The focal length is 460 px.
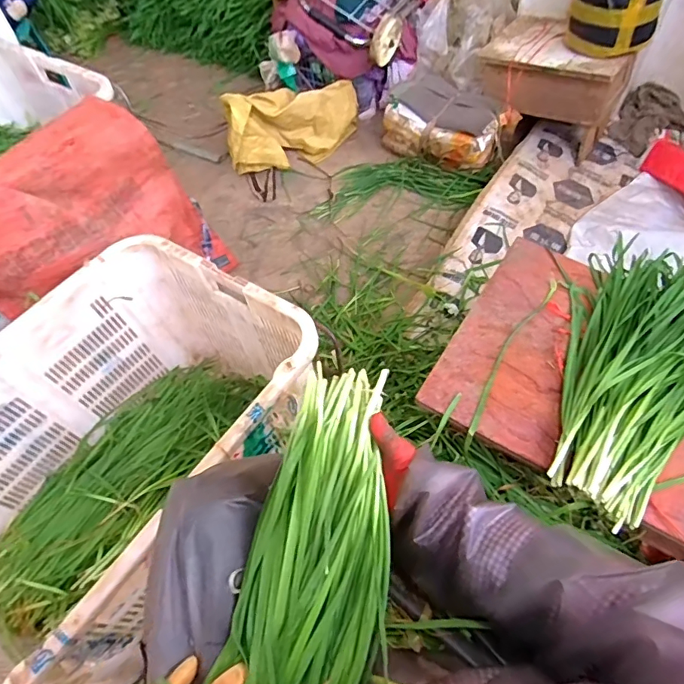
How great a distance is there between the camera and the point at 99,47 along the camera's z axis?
2142 mm

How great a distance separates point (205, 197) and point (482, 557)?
1502 mm

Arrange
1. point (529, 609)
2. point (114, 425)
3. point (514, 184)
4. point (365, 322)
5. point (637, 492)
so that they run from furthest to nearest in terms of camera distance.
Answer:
point (514, 184) > point (365, 322) > point (114, 425) > point (637, 492) > point (529, 609)

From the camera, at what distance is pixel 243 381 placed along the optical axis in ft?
3.79

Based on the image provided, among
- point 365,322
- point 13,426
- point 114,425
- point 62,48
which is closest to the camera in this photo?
point 13,426

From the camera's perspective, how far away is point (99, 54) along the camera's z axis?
6.887 ft

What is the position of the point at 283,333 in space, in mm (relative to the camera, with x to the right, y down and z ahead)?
(-102, -12, 868)

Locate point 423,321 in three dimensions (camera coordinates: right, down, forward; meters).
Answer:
(0.218, -0.049, 1.190)

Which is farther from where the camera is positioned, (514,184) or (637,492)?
(514,184)

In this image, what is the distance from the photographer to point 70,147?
1.15m

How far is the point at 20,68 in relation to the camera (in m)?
1.44

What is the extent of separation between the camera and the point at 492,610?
381 mm

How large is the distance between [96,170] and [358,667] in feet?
3.98

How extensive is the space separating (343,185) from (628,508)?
1310 millimetres

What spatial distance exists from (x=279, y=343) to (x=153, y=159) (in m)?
0.68

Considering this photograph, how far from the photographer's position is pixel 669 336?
68.9 cm

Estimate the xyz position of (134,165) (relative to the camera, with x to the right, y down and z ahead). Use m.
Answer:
(-0.504, -0.430, 1.247)

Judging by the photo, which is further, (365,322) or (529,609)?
(365,322)

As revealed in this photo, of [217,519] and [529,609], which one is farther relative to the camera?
[217,519]

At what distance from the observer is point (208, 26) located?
2020 mm

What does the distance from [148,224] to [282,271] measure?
36.2 centimetres

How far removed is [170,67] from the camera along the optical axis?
6.502 ft

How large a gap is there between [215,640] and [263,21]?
81.47 inches
